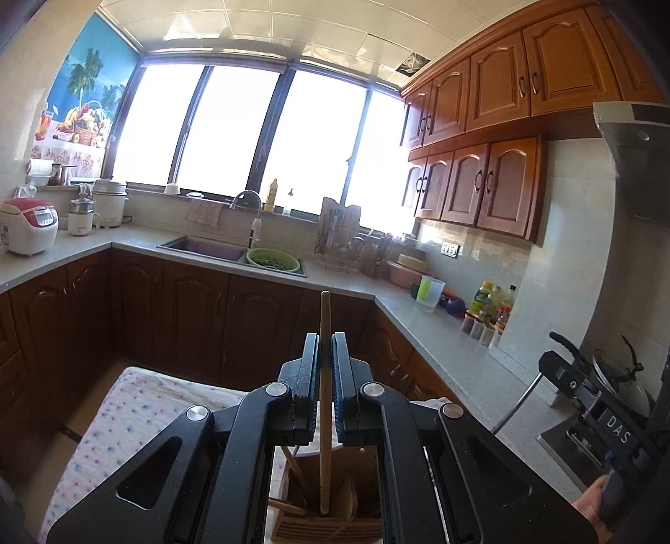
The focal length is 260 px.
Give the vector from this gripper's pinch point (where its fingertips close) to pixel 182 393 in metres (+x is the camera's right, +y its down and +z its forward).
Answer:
(-0.271, 0.196, 0.281)

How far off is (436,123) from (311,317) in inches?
50.51

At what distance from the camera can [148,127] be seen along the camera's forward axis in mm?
1461

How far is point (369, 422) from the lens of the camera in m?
0.066

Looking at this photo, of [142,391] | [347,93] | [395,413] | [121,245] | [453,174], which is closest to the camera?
[395,413]

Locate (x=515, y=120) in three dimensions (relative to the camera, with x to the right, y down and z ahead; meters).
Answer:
(0.709, -0.567, 0.617)

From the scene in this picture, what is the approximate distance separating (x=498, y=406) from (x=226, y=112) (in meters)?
2.240

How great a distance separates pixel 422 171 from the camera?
150.5 centimetres

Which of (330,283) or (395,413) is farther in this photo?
(330,283)

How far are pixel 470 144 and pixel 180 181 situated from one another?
192.0 centimetres

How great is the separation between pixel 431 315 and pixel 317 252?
0.762 m

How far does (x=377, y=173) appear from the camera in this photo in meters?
1.859

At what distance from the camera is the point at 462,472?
0.040 meters

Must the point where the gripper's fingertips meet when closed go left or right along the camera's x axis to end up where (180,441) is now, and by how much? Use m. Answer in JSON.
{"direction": "left", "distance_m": 0.037}

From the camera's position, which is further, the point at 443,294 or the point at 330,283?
the point at 443,294

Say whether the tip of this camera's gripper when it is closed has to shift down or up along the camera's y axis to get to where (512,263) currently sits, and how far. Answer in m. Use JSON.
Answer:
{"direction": "up", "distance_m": 0.092}

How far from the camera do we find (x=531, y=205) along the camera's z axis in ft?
2.218

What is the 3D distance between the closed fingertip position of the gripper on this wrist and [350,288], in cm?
116.6

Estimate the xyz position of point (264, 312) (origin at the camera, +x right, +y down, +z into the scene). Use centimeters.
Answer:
(-28.1, 18.2, 122.7)

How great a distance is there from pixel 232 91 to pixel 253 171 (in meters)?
0.711

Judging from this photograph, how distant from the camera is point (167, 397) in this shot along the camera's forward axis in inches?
15.27

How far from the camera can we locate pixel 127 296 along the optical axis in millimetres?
1094

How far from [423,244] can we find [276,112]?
4.968ft

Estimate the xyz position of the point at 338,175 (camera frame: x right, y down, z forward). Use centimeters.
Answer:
(12.2, -73.6, 181.8)

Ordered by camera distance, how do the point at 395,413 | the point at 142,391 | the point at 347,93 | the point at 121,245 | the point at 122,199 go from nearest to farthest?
the point at 395,413 < the point at 142,391 < the point at 121,245 < the point at 122,199 < the point at 347,93

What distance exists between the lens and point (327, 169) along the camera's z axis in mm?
1797

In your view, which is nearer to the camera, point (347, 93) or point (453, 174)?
point (453, 174)
